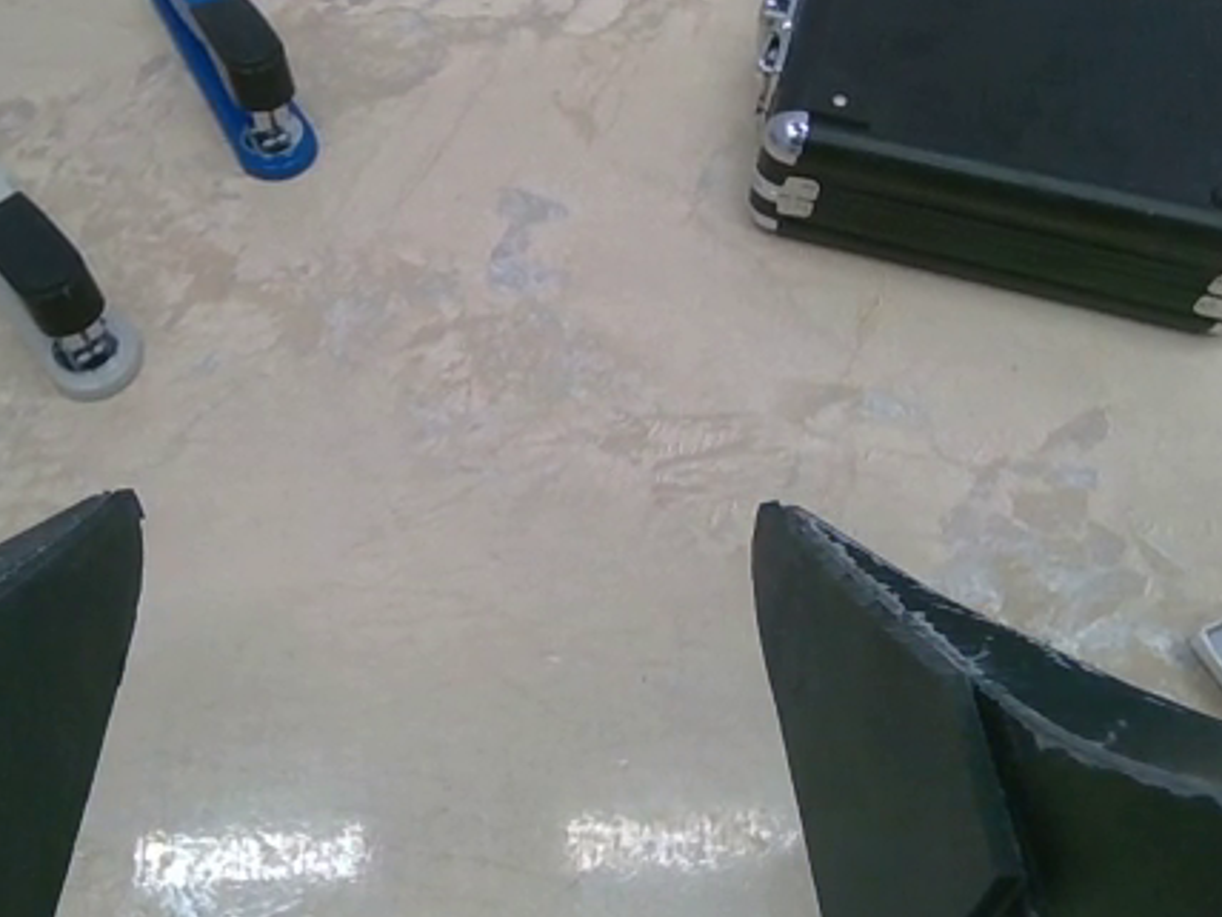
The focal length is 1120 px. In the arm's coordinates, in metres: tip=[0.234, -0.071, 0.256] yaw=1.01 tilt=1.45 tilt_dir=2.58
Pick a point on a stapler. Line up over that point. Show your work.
Stapler: pixel (24, 258)
Spot straight below the gripper: (500, 860)
Error right in the image: about -0.174 m
Error up in the image: about 0.196 m
Image right, in the arm's axes = (cos(yaw), sin(yaw)) = (cos(1.01), sin(1.01)) = (0.532, 0.847)
Image up, in the arm's axes = (-sin(yaw), cos(yaw)) = (-0.847, 0.532)
Move = error right * image right + error up * image up = -0.174 * (0.532, 0.847) + 0.196 * (-0.847, 0.532) = (-0.259, -0.043) m
Goal = tip + move = (0.234, -0.071) + (-0.259, -0.043) = (-0.025, -0.114) m
Length of the move = sqrt((-0.259)^2 + (-0.043)^2) = 0.263 m
Lined up already (within 0.02 m)? 0.263 >= 0.02, so no
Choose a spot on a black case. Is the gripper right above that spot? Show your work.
Black case: pixel (1026, 55)
Spot straight below the gripper: (500, 860)
Error right in the image: about 0.222 m
Error up in the image: about 0.294 m
Image right, in the arm's axes = (cos(yaw), sin(yaw)) = (cos(1.01), sin(1.01)) = (0.532, 0.847)
Image up, in the arm's axes = (-sin(yaw), cos(yaw)) = (-0.847, 0.532)
Move = error right * image right + error up * image up = 0.222 * (0.532, 0.847) + 0.294 * (-0.847, 0.532) = (-0.131, 0.344) m
Goal = tip + move = (0.234, -0.071) + (-0.131, 0.344) = (0.103, 0.273) m
Length of the move = sqrt((-0.131)^2 + 0.344^2) = 0.368 m
Lined up (within 0.02 m)? 0.368 >= 0.02, so no
